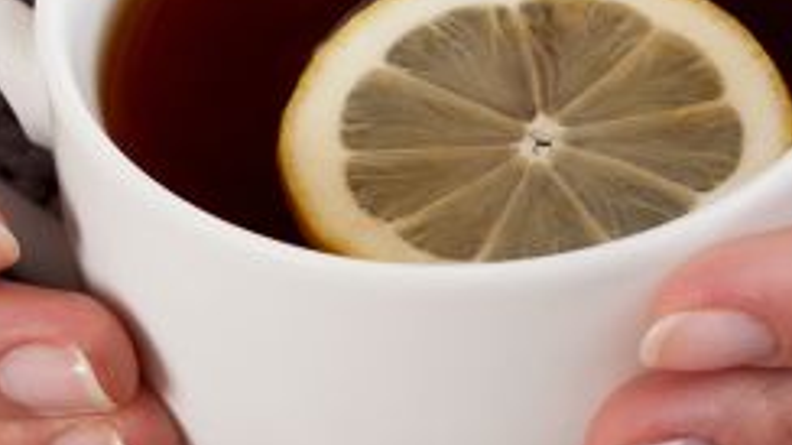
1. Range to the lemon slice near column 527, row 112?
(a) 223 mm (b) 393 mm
(b)
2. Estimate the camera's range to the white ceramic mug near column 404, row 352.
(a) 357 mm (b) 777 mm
(a)
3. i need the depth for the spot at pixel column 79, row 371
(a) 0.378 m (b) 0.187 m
(a)
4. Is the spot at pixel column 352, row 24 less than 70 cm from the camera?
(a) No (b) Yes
(b)
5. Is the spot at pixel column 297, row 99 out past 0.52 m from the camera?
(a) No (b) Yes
(a)
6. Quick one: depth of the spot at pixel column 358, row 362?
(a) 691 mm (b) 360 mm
(b)
